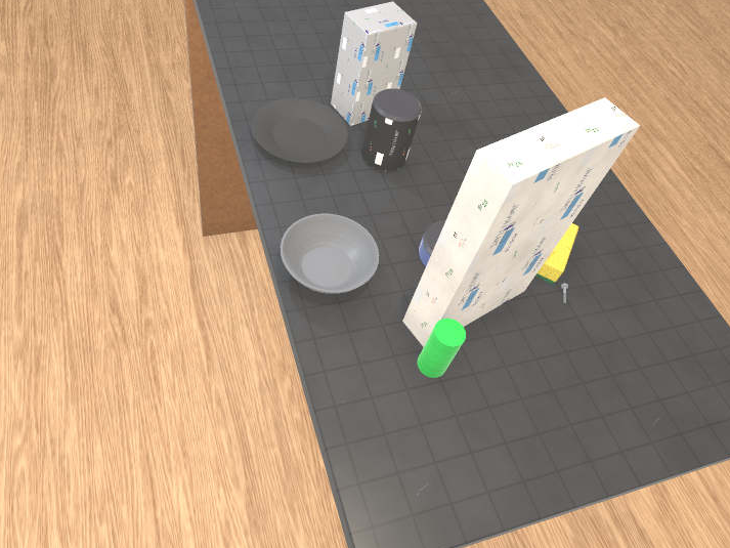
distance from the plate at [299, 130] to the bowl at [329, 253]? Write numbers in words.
Two hundred fifty-five millimetres.
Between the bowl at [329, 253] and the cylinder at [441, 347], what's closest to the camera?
The cylinder.
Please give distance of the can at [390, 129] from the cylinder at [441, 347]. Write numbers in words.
Three hundred fifty-six millimetres.
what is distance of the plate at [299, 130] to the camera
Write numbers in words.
Nine hundred fifty-four millimetres.
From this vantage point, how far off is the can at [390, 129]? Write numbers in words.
Eight hundred sixty-four millimetres.
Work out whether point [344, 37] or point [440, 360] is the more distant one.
Point [344, 37].
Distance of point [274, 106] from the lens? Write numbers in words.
Nine hundred sixty-three millimetres.
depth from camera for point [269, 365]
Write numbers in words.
One thousand six hundred thirty-one millimetres.
